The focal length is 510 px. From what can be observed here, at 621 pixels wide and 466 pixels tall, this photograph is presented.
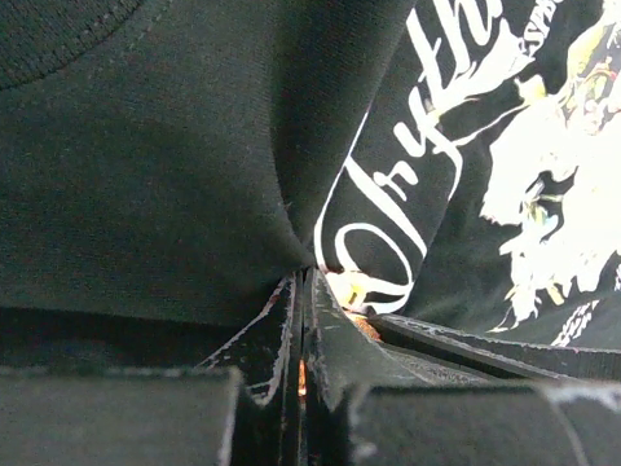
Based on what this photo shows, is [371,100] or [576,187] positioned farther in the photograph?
[576,187]

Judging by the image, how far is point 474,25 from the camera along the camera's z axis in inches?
5.39

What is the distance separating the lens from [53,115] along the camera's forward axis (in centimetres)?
8.7

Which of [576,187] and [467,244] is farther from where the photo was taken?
[576,187]

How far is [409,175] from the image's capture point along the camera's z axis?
0.500 ft

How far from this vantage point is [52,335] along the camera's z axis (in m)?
0.114

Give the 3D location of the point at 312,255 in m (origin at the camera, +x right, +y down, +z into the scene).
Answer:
(0.001, 0.006, 0.142)

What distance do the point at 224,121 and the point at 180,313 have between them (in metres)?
0.051

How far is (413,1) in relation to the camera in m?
0.119

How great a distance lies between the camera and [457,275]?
20.0cm

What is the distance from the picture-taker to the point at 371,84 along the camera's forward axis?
0.404ft

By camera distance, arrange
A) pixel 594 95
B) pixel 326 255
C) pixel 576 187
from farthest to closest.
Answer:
1. pixel 576 187
2. pixel 594 95
3. pixel 326 255

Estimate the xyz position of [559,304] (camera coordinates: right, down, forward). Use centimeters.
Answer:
(13.2, 3.8, 26.9)

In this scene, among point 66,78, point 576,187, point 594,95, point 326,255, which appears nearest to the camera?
point 66,78

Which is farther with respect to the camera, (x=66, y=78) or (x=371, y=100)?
(x=371, y=100)

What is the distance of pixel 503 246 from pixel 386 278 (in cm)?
7.5

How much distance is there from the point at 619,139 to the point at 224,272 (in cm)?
19.0

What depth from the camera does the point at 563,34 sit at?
0.161 m

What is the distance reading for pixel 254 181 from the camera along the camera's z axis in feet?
0.385

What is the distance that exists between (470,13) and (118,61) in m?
0.094

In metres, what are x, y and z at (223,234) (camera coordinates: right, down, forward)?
(-0.021, 0.000, 0.120)

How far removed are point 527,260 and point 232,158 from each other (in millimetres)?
168
